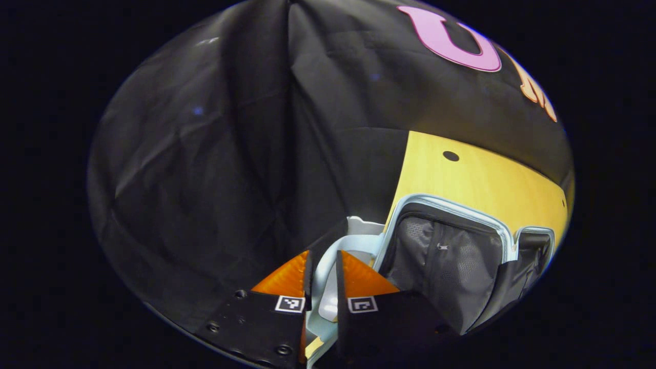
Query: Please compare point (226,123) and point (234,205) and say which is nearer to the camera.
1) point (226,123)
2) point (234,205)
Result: 1
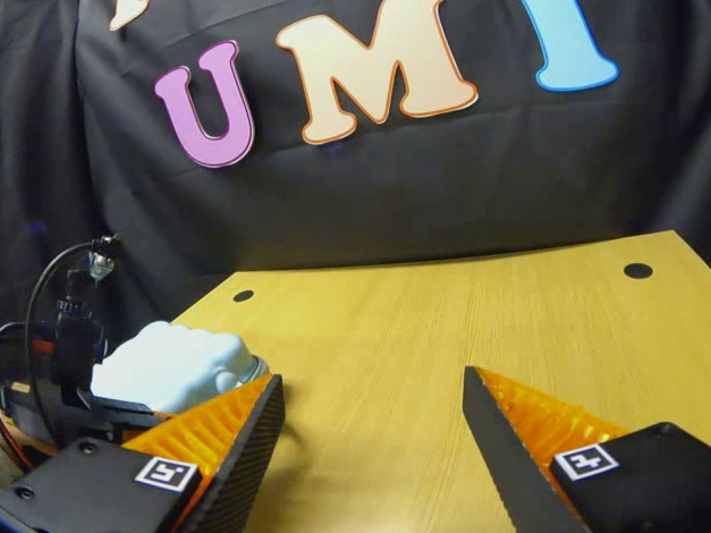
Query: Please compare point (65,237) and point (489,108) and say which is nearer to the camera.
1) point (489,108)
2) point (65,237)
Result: 1
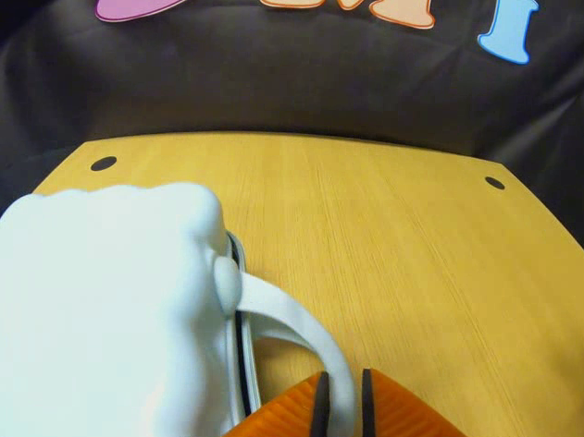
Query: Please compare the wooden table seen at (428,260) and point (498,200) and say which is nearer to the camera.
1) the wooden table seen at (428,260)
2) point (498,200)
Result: 1
